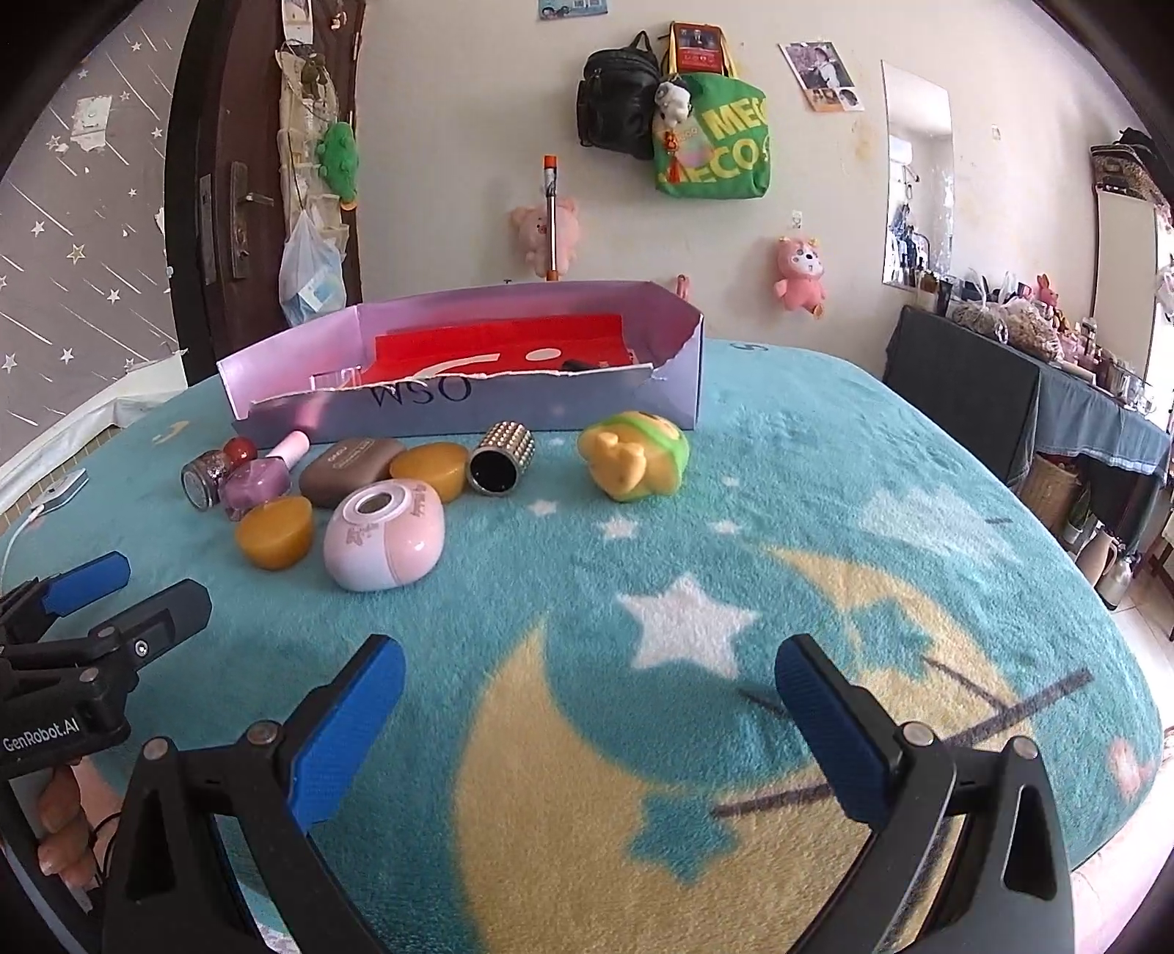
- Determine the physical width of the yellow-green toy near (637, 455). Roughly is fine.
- In reality, the yellow-green toy near (637, 455) is 4 cm wide.
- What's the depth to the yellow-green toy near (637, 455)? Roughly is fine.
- In this image, the depth of the yellow-green toy near (637, 455) is roughly 17 cm.
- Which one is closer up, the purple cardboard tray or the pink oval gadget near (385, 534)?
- The nearer to the camera, of the purple cardboard tray and the pink oval gadget near (385, 534), is the pink oval gadget.
